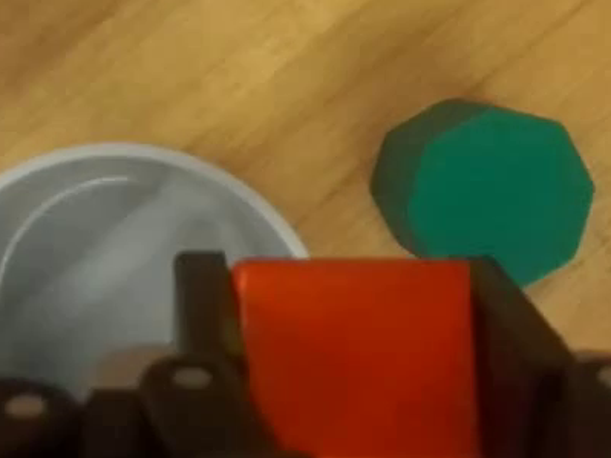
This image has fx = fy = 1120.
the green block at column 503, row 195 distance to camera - 9.5 inches
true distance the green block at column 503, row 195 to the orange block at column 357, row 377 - 3.7 inches
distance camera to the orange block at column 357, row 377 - 6.2 inches
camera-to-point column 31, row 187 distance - 8.9 inches
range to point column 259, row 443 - 4.5 inches
